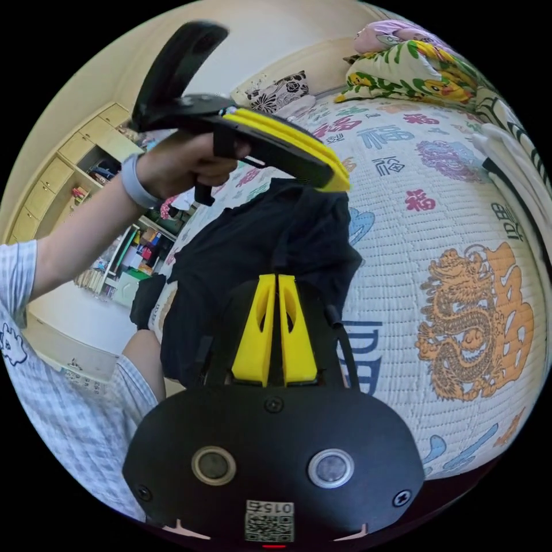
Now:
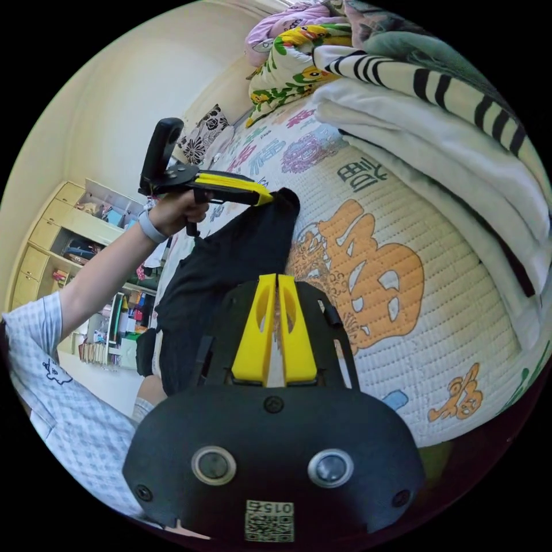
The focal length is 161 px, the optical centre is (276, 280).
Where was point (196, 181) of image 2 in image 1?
moved
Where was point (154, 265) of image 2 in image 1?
[182, 208]
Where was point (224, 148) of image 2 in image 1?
[301, 113]
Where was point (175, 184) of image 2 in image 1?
moved
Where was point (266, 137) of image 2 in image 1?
[376, 119]
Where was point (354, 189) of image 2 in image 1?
[507, 234]
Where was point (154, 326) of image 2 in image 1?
[167, 273]
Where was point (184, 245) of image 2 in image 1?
[237, 193]
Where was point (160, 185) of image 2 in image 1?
moved
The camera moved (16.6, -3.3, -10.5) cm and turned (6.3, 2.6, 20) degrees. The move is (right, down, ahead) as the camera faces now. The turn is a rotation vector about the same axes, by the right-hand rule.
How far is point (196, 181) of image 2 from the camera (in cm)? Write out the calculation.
Same point in image 1: it moved, so can't triangulate
Depth by eye ≈ 18.9 cm
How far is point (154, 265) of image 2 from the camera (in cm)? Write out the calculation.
Same point in image 1: (182, 208)
Lens distortion: too large to triangulate
Depth by eye ≈ 136.8 cm
